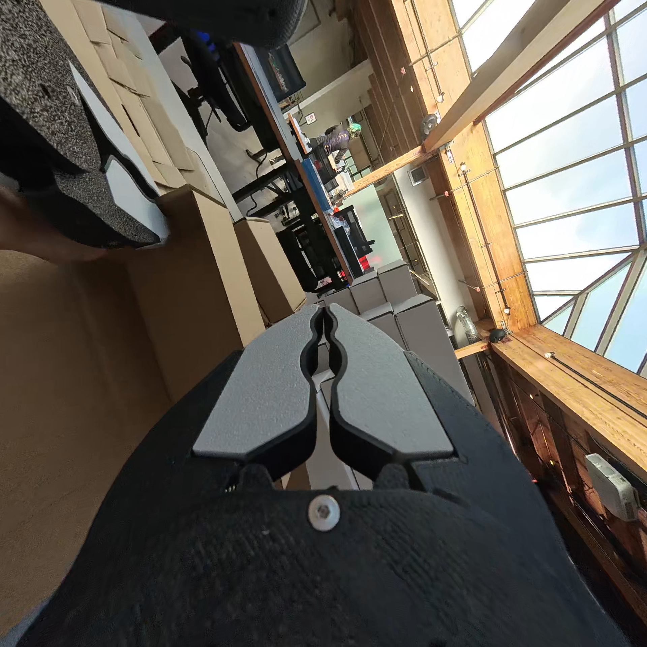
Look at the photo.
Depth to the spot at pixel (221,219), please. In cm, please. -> 18
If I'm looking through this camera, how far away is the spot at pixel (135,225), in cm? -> 12
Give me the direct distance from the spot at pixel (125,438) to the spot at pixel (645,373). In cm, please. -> 680
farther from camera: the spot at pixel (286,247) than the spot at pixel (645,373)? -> No
